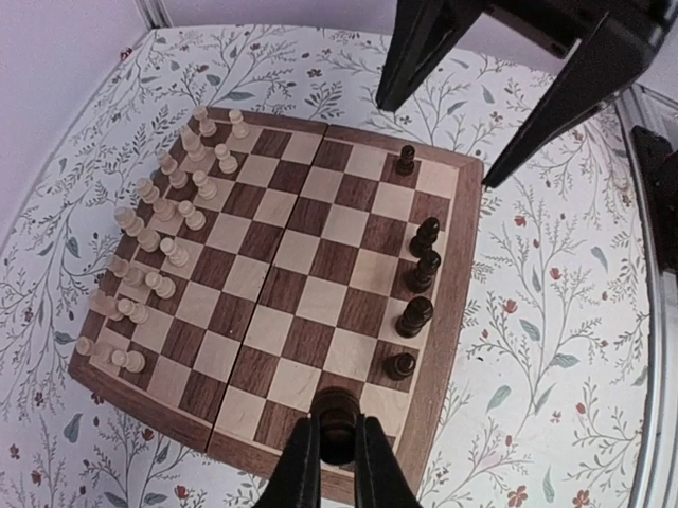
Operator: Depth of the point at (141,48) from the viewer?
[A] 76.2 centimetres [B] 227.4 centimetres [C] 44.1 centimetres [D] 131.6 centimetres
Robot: [C] 44.1 centimetres
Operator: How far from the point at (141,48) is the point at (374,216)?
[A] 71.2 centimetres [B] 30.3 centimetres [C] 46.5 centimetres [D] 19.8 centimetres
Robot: [C] 46.5 centimetres
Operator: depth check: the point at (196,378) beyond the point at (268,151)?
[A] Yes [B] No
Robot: [B] No
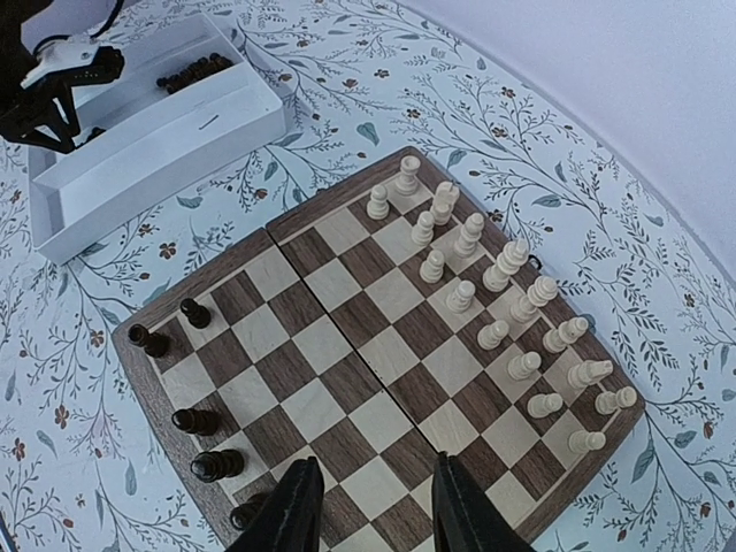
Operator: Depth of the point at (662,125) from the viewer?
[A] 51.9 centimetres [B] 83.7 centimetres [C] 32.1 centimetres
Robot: [C] 32.1 centimetres
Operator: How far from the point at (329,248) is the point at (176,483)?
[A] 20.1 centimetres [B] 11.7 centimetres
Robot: [A] 20.1 centimetres
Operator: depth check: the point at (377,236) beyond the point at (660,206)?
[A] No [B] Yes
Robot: [A] No
